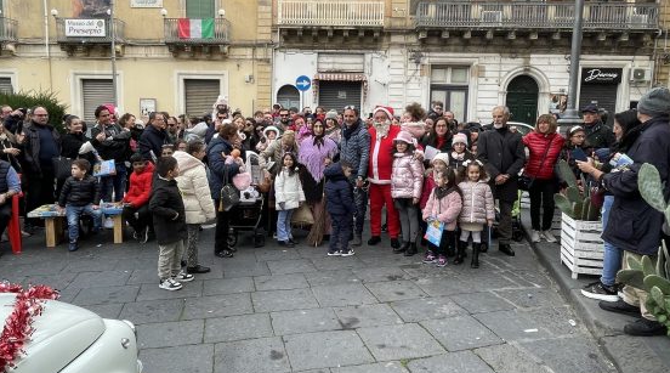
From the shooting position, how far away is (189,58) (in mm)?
18988

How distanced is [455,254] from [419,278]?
842 millimetres

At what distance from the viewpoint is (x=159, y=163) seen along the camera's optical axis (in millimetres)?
5120

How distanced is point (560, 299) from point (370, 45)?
15263 mm

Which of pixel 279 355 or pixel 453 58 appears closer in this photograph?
pixel 279 355

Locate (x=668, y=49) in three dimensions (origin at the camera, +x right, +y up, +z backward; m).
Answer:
(12.35, 5.12, -18.16)

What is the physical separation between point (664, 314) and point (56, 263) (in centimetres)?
625

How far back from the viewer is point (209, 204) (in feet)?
17.7

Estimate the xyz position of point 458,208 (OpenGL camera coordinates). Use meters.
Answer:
(1.42, -0.24, -5.71)

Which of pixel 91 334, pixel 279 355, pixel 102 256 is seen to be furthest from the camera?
pixel 102 256

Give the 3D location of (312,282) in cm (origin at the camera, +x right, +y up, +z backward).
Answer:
(-25, -103, -531)

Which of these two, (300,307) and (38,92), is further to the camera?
(38,92)

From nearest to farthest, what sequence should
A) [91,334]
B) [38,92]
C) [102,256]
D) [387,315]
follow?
[91,334] < [387,315] < [102,256] < [38,92]

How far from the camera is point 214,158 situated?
6395mm

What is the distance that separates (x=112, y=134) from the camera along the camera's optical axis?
26.4 ft

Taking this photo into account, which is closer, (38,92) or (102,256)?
(102,256)

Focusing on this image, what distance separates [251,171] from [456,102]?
13.9 m

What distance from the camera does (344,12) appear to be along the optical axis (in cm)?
1823

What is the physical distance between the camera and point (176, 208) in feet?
16.3

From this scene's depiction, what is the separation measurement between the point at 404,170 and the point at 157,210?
9.91 ft

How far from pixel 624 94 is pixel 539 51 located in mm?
3646

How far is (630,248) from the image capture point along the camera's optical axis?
13.8ft

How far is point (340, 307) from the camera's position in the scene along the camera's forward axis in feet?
15.2
